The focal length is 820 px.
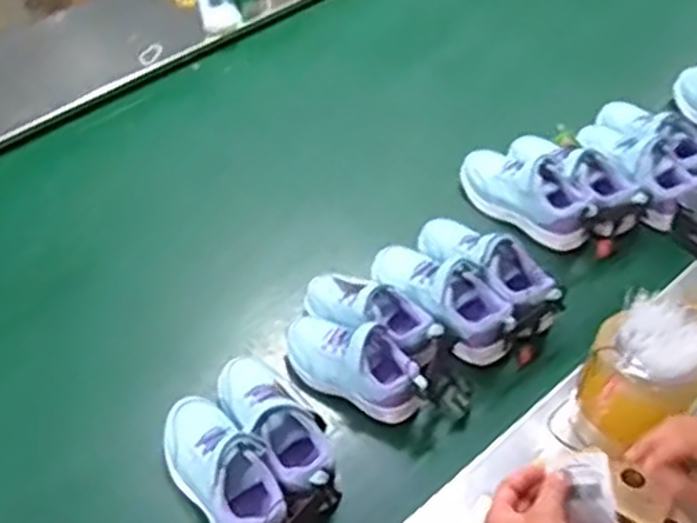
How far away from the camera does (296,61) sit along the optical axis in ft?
4.43

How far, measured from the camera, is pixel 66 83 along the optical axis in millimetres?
1198

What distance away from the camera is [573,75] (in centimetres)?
135.8

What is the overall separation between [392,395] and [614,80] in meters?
0.74

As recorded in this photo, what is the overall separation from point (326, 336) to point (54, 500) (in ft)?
1.13

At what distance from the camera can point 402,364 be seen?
0.87m

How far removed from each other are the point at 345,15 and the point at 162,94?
357 mm

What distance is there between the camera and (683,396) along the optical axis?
0.78 metres

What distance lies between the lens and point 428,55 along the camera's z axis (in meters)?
1.38

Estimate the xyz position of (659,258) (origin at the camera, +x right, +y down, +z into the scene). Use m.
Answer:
(0.371, 0.000, 1.032)

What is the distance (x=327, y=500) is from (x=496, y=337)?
0.882 ft

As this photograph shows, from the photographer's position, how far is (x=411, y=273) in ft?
3.23

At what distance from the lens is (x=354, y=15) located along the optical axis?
1.41 meters

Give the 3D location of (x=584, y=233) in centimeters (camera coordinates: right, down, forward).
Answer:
(29.1, -3.2, 106.3)

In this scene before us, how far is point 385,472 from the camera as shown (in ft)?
2.76

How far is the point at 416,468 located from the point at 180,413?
252 mm

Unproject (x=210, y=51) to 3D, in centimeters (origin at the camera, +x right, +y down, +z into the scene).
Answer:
(-22.6, -33.7, 132.6)

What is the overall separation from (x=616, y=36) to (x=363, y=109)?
0.44 metres
